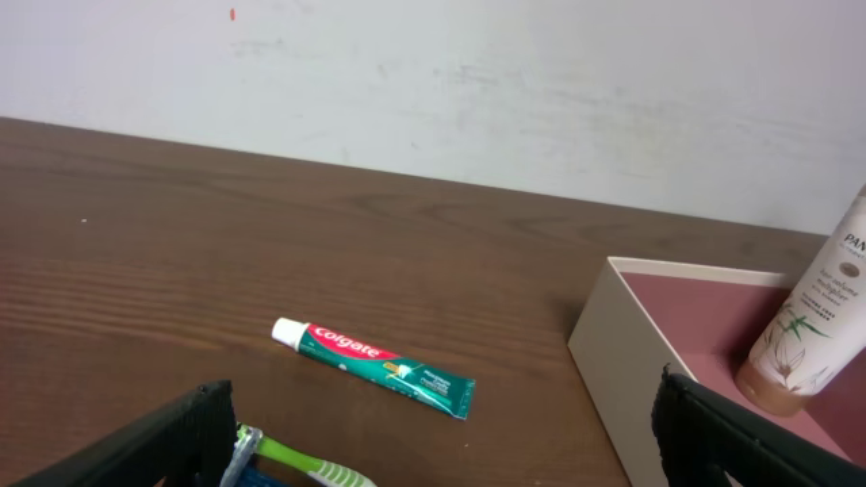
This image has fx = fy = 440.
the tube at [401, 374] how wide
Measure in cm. roughly 2.2 cm
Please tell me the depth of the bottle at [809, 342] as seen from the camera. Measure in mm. Around 300 mm.
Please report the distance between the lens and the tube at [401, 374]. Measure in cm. The camera is 29.7 cm from the tube at [401, 374].
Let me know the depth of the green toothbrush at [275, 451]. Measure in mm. Estimated at 243 mm.
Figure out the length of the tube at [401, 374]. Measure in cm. Best guess, 14.6 cm.
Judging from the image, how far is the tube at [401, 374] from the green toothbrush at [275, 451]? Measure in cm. That's roughly 9.0 cm.
